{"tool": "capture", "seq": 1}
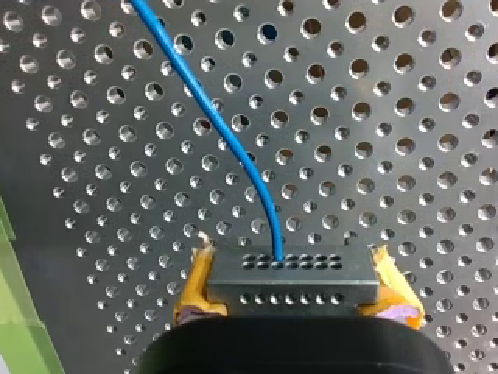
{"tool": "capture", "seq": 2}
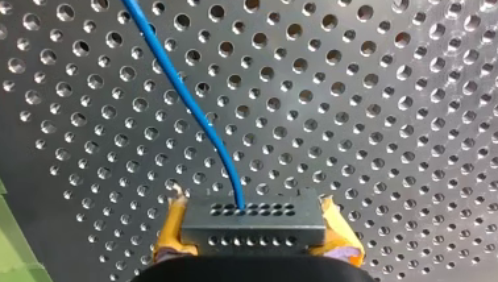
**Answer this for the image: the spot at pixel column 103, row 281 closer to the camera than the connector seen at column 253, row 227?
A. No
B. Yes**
A.

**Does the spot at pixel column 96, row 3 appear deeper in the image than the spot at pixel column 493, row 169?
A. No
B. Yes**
A.

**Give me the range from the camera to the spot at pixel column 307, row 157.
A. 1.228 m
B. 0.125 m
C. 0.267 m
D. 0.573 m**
C.

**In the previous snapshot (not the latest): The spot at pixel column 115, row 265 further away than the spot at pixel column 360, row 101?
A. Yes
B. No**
A.

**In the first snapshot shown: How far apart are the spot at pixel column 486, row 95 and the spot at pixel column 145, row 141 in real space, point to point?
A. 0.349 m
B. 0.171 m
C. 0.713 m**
B.

